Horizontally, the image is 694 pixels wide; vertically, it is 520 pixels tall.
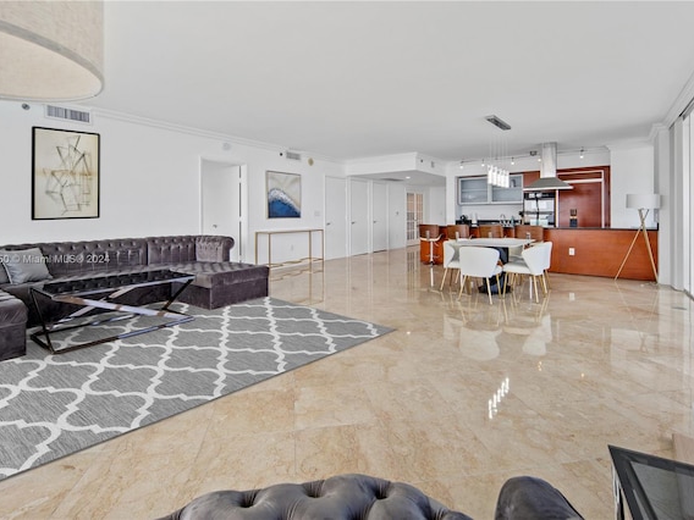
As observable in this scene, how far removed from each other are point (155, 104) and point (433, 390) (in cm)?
484

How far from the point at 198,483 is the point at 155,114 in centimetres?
532

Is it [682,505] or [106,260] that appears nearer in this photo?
[682,505]

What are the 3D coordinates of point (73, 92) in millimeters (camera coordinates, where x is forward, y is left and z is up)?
(808, 554, 341)

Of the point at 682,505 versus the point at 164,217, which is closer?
the point at 682,505

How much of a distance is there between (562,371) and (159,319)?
3991 millimetres

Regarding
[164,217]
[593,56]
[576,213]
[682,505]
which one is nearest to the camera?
[682,505]

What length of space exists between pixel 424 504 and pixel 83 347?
3.53 m

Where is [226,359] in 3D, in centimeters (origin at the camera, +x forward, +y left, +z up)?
(321, 97, -80)

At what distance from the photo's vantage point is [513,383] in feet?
8.83

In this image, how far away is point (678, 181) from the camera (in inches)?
215

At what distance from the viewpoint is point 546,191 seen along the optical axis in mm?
9334

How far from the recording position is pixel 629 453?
41.3 inches

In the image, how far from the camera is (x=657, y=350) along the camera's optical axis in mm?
3293

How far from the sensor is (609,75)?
4174 mm

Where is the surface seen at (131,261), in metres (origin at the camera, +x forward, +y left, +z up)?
(5.45, 2.95, -0.03)

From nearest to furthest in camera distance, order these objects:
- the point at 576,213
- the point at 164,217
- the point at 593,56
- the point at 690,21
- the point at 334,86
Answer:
1. the point at 690,21
2. the point at 593,56
3. the point at 334,86
4. the point at 164,217
5. the point at 576,213

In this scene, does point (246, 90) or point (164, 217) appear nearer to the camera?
point (246, 90)

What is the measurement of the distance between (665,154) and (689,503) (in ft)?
23.2

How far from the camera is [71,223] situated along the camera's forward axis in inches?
206

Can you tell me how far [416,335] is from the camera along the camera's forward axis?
3809 mm

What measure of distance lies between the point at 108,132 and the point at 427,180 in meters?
8.06

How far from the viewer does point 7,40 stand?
0.78 metres
